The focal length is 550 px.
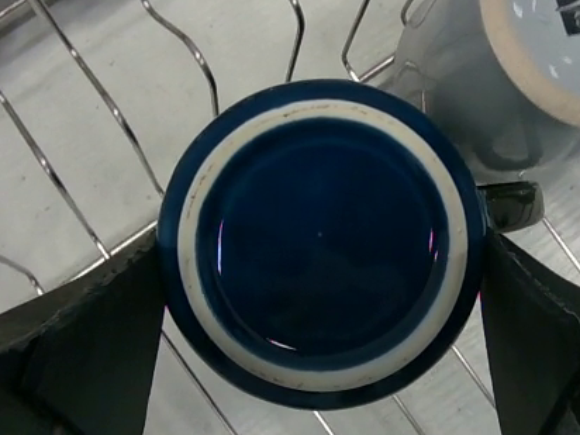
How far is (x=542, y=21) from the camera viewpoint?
0.121m

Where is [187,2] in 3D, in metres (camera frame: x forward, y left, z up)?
(0.251, 0.046, 0.098)

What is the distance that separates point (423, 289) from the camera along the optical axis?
0.442 feet

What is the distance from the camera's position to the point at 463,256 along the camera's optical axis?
0.132 m

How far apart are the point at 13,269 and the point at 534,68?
0.752 feet

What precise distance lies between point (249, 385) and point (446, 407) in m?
0.135

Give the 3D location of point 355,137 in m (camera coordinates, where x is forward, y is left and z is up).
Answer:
(0.134, -0.016, 0.020)

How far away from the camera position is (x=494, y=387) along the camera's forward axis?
0.133 metres

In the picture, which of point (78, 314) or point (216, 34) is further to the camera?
point (216, 34)

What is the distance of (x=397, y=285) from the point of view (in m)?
0.136

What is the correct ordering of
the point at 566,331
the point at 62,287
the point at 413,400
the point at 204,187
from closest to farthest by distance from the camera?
the point at 566,331, the point at 62,287, the point at 204,187, the point at 413,400

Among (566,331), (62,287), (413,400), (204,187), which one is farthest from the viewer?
(413,400)

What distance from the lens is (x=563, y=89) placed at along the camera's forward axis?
121 mm

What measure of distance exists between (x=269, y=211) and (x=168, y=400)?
14.4cm

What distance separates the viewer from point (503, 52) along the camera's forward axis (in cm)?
12.1

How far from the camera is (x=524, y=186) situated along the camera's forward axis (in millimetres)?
174

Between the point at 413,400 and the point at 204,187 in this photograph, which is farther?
the point at 413,400

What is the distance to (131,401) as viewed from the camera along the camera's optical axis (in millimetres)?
125

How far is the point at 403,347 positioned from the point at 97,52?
197 millimetres

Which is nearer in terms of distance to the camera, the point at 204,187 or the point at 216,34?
the point at 204,187

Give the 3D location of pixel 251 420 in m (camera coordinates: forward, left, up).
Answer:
(0.245, 0.016, -0.087)

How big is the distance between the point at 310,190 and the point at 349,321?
3.4 cm

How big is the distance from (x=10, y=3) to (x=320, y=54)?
13.5 cm
